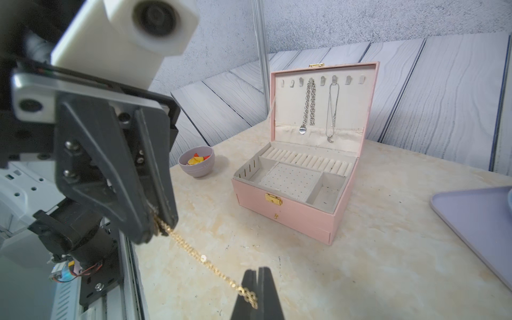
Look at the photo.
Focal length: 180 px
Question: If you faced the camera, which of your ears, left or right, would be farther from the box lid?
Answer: right

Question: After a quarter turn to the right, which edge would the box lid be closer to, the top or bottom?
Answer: bottom

